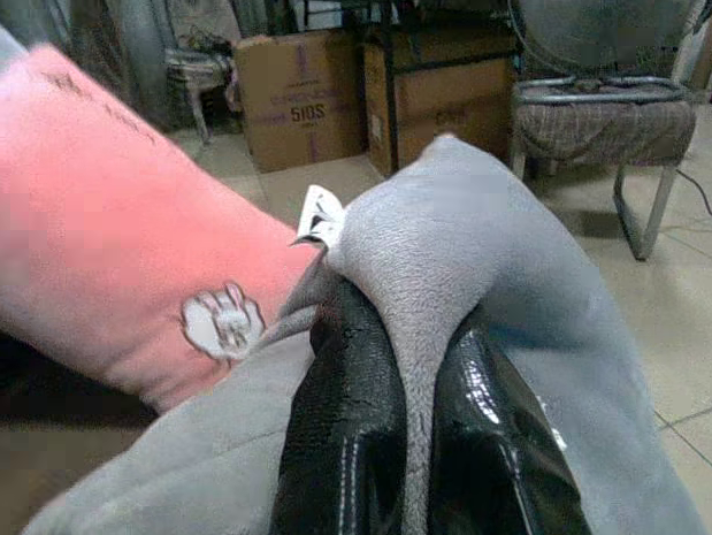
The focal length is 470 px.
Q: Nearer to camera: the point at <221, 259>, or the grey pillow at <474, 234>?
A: grey pillow at <474, 234>
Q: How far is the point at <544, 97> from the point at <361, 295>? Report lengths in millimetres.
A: 1317
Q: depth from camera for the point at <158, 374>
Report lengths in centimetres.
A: 40.8
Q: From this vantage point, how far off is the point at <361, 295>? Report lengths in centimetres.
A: 7.4
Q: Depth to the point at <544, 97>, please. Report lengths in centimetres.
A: 121.2
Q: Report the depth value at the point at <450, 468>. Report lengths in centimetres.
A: 6.0
